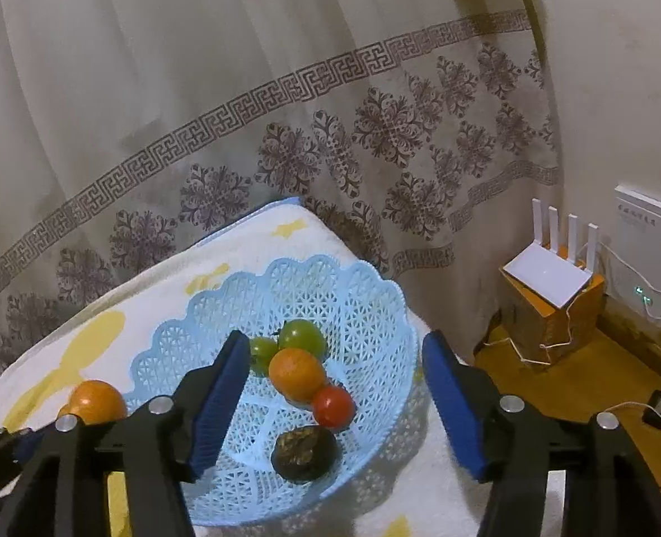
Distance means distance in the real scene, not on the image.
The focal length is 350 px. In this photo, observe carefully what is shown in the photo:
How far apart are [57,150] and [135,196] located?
0.174 meters

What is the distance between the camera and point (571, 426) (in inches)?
2.56

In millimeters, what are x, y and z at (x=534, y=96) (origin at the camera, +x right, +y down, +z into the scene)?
(472, -389, 618)

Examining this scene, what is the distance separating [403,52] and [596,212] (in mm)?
618

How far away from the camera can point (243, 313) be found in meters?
0.293

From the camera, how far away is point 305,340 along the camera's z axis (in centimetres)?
24.5

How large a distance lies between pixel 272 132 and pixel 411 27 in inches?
13.64

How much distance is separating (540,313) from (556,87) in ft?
1.795

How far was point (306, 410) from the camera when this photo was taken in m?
0.222

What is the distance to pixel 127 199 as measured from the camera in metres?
0.513

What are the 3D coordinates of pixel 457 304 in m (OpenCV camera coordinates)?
(0.301, 0.089, 0.778)

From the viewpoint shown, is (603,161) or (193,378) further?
(603,161)

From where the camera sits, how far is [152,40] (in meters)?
0.413

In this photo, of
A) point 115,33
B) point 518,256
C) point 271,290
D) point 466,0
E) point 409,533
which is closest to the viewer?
point 409,533

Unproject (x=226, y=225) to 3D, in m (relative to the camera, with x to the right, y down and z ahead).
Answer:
(-0.193, -0.078, 0.615)

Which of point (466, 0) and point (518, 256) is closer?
point (466, 0)

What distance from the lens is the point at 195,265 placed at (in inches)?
17.88

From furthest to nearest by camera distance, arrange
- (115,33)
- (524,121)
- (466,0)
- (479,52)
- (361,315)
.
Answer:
(524,121) > (479,52) > (466,0) > (115,33) > (361,315)

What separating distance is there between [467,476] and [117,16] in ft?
2.304

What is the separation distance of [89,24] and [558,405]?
51.78 inches

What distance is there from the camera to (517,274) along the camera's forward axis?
82.2 cm

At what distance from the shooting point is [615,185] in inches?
23.01

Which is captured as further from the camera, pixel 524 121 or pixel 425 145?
pixel 524 121
